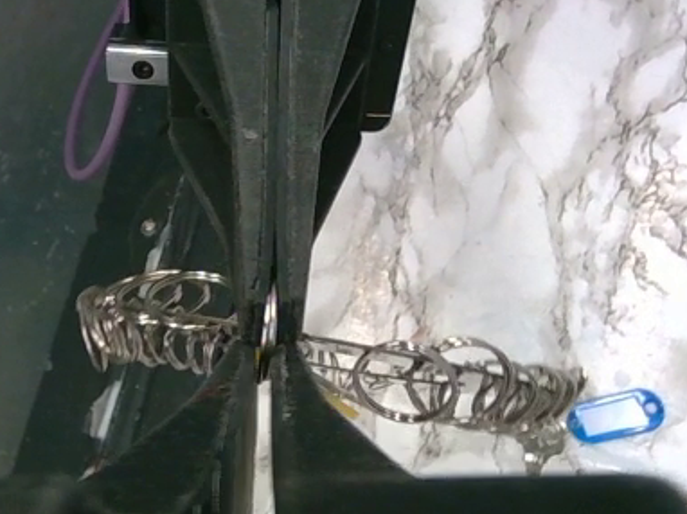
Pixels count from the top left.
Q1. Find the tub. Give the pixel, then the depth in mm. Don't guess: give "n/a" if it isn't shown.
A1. n/a

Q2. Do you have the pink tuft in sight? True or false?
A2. false

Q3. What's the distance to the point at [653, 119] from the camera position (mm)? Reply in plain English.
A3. The depth is 426 mm.

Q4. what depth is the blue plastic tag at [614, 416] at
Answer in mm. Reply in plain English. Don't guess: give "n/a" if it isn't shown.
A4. That's 383 mm.

